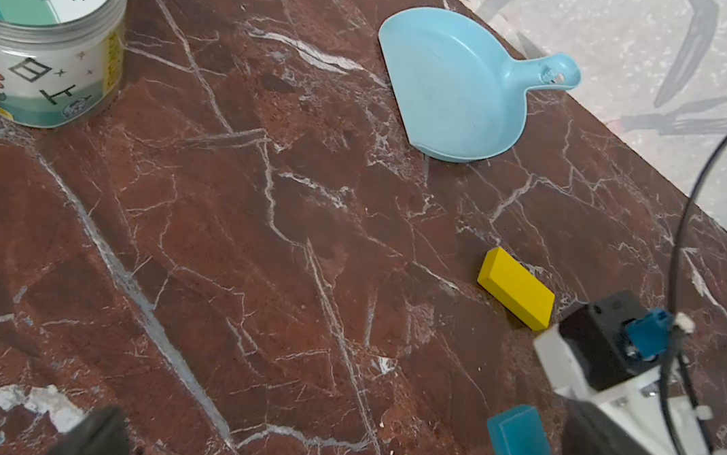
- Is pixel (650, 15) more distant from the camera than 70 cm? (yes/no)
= no
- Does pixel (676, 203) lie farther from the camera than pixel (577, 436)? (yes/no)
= yes
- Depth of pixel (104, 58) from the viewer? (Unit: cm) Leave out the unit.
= 23.4
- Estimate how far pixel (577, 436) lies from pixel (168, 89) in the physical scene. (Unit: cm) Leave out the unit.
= 29.3
